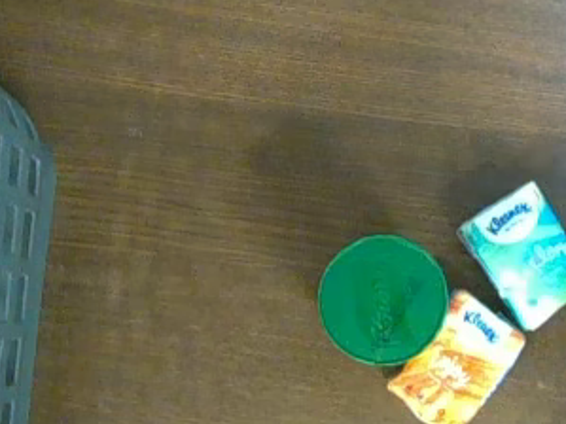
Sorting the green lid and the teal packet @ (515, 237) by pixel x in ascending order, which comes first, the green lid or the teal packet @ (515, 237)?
the green lid
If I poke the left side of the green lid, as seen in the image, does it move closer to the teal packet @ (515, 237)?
yes
